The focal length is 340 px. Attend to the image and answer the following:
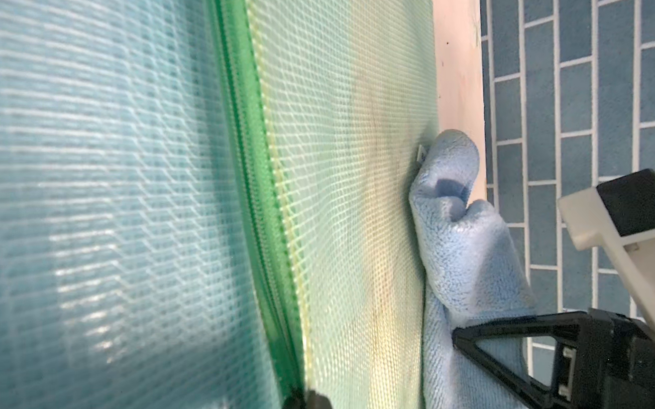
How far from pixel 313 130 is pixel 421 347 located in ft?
0.60

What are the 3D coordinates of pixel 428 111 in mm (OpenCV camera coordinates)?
(71, -62, 248)

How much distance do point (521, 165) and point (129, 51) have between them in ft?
1.97

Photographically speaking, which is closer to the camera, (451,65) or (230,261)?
(230,261)

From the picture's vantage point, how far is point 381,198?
0.562 ft

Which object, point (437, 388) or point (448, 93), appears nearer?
point (437, 388)

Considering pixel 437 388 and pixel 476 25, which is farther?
pixel 476 25

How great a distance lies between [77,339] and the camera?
5.7 cm

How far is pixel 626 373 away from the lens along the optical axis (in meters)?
0.18

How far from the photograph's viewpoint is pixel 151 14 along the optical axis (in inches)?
2.54

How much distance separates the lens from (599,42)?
480mm

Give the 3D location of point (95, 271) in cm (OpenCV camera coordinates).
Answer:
(-4.2, 1.1, 5.8)

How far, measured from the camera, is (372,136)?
0.519 ft

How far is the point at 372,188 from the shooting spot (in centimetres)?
16.0

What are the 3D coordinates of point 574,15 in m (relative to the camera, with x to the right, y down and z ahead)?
(0.336, -0.243, 0.488)

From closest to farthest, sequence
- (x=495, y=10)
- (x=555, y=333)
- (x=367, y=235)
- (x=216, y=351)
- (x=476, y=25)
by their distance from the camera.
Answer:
1. (x=216, y=351)
2. (x=367, y=235)
3. (x=555, y=333)
4. (x=476, y=25)
5. (x=495, y=10)

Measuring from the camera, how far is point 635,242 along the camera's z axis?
0.20 m

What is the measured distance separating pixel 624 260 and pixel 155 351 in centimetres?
24.3

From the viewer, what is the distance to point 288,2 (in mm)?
95

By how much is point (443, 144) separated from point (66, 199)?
0.654ft

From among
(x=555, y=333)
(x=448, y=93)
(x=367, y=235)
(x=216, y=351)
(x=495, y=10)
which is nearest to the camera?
(x=216, y=351)

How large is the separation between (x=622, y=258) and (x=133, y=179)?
0.816 feet

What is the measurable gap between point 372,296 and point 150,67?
129mm
